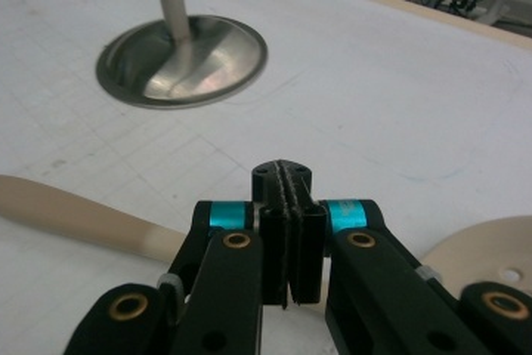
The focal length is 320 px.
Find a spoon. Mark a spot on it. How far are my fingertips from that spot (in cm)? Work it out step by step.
Where the fingertips would meet: at (270, 195), depth ≈ 11.2 cm
Spoon: at (65, 212), depth ≈ 16.8 cm
Forward = object depth - fingertip depth = 16.8 - 11.2 = 5.6 cm
Right of the fingertips ≈ -10.3 cm
Down from the fingertips ≈ 1.2 cm
Straight-line distance = √(forward² + right² + down²) = √(5.6² + (-10.3)² + 1.2²) = 11.8 cm
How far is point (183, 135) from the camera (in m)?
0.218
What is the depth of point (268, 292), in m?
0.075
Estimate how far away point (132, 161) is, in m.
0.203
